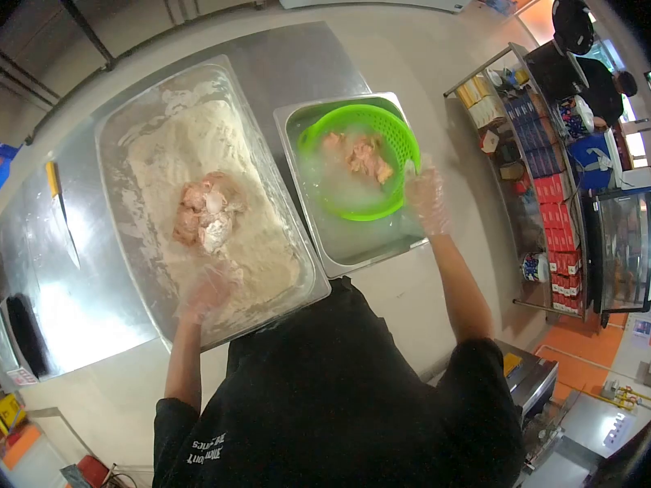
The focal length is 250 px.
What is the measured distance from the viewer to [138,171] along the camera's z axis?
0.464 meters

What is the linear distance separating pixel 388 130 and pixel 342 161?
0.127 m

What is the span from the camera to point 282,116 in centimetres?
40.4

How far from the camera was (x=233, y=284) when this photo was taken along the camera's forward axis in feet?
1.443

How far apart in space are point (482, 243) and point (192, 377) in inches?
84.54

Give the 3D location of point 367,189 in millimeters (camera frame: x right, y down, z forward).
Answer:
(87, -112, 499)

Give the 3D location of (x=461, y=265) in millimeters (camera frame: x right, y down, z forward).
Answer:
(227, 34, 371)

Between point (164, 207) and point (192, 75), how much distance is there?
30.6 cm

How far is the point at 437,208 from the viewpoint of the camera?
382 mm

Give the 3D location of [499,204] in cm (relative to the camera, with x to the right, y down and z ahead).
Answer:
(135.7, -31.3, 157.7)

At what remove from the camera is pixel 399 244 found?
48.9 centimetres

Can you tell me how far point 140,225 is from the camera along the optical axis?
0.413 metres

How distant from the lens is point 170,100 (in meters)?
0.405

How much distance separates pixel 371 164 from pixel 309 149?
13.1 cm

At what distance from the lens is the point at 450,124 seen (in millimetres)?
1547

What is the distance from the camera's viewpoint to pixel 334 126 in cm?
46.7

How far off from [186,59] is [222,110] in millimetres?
258

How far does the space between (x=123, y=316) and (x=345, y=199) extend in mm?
598
